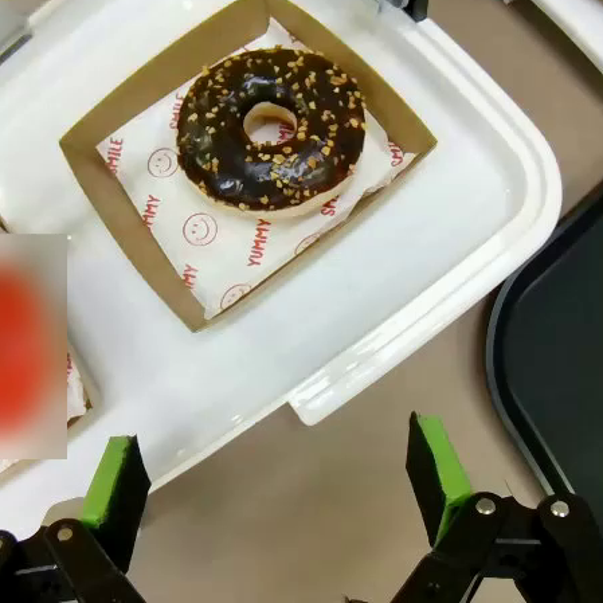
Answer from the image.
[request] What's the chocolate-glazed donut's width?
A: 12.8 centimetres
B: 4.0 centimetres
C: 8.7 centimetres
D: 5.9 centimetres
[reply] C: 8.7 centimetres
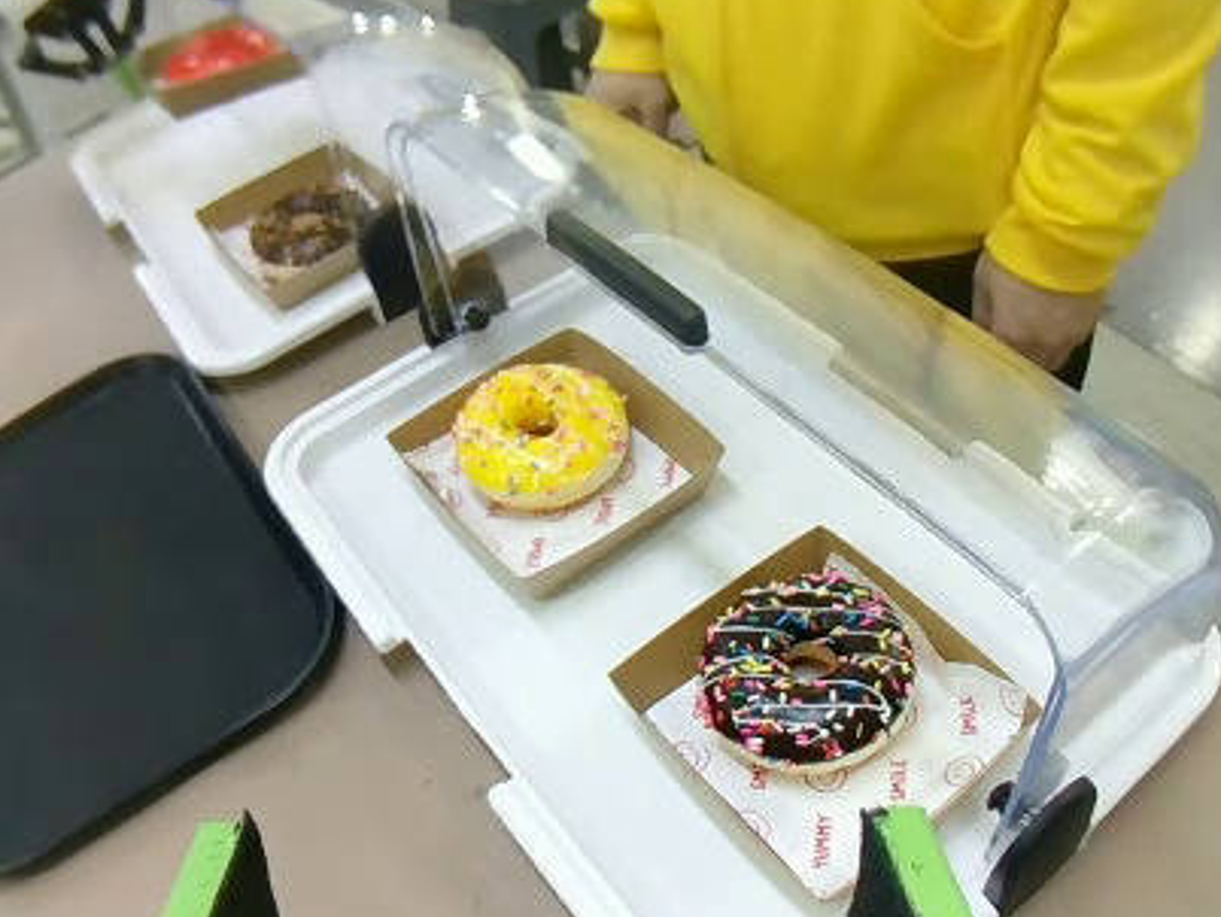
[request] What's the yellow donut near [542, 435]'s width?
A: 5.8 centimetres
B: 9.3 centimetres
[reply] B: 9.3 centimetres
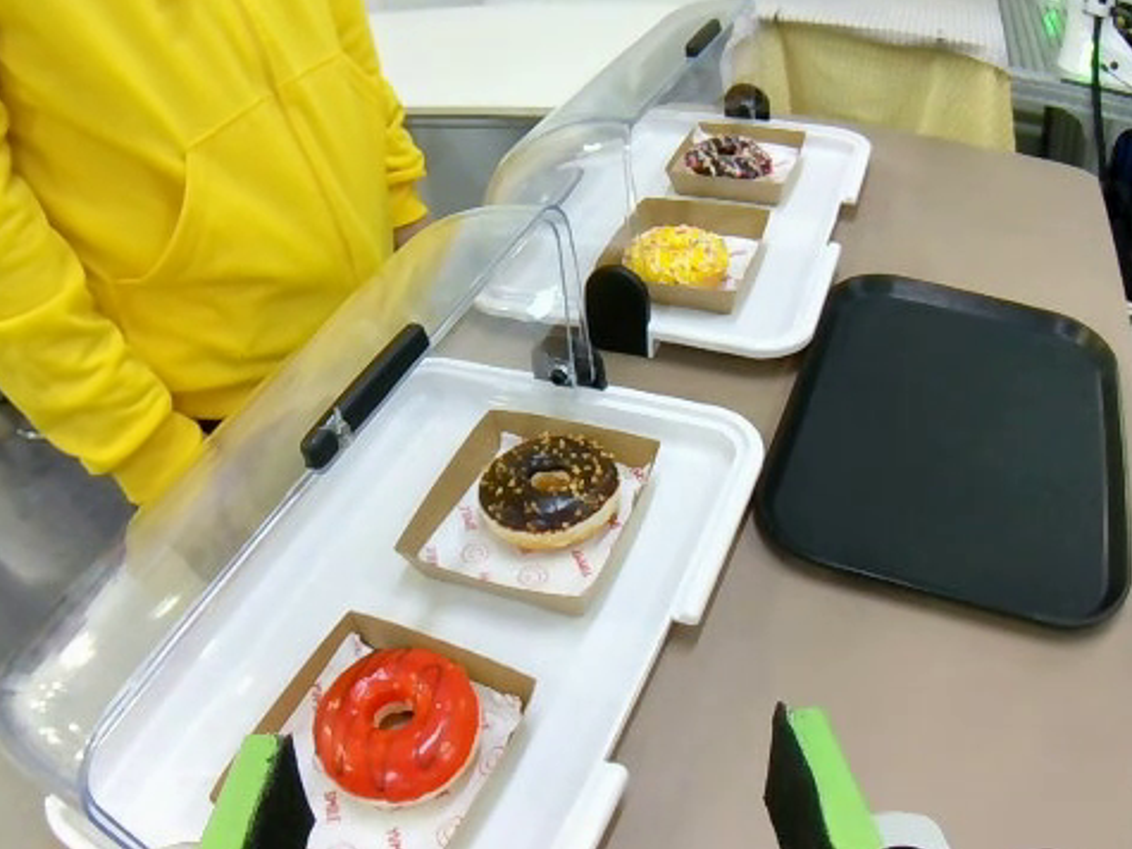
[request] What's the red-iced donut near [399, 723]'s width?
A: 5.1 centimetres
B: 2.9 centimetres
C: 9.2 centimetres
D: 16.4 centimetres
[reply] C: 9.2 centimetres
